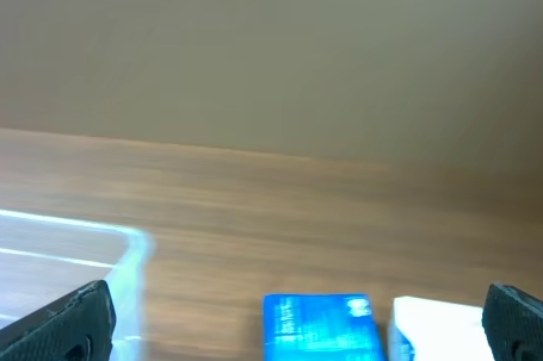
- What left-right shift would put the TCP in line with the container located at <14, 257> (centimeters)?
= left by 28.1
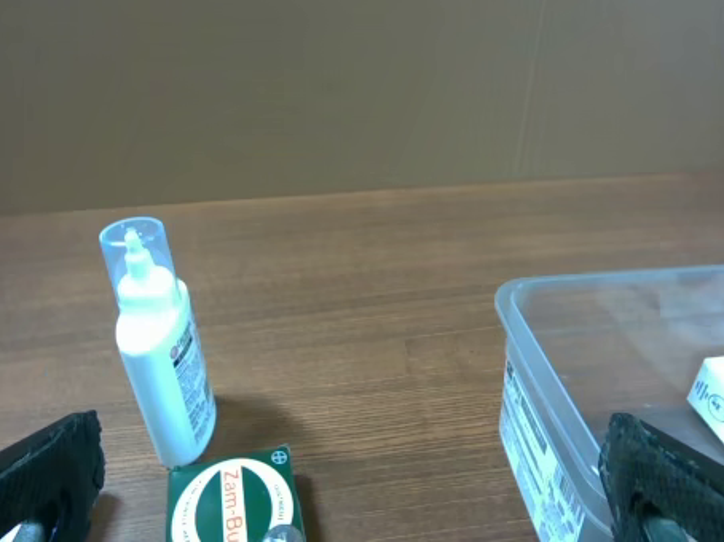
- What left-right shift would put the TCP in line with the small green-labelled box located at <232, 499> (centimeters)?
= left by 5.8
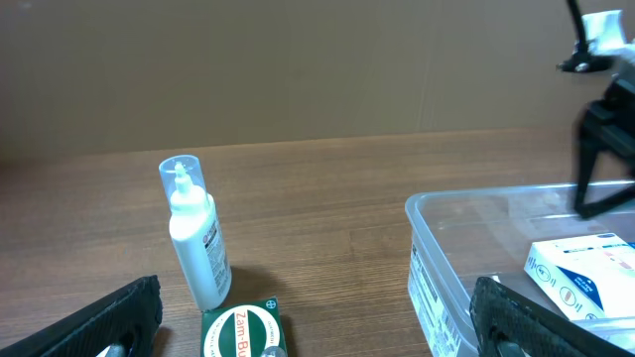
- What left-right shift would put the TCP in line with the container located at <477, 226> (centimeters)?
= right by 14.4
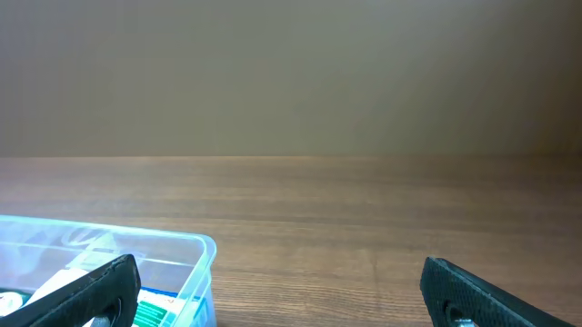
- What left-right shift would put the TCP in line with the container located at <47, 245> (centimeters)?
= left by 25.7
